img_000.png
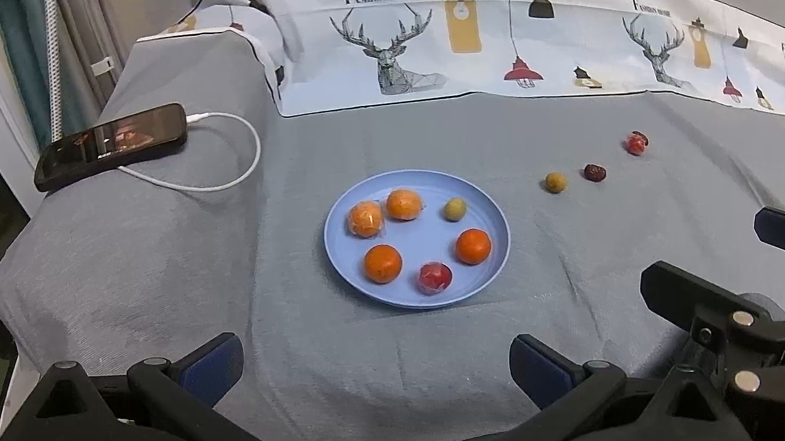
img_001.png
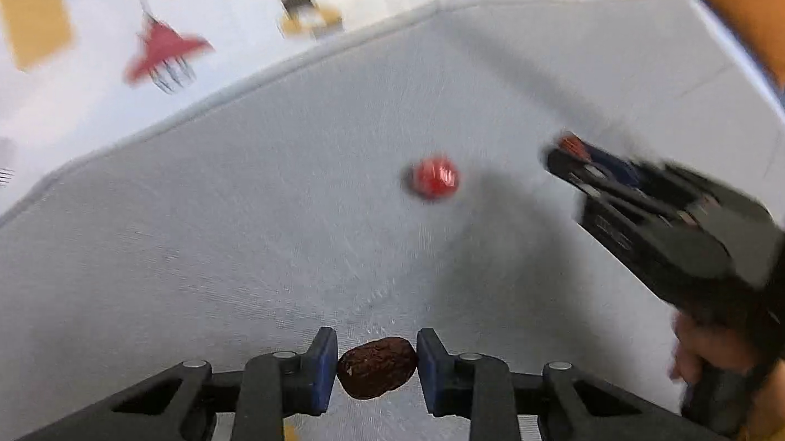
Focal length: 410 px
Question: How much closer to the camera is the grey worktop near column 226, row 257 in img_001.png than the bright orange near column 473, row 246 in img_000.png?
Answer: 184 millimetres

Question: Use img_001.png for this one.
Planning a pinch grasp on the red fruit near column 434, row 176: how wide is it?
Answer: approximately 32 millimetres

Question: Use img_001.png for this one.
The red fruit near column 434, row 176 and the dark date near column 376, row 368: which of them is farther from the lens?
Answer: the red fruit

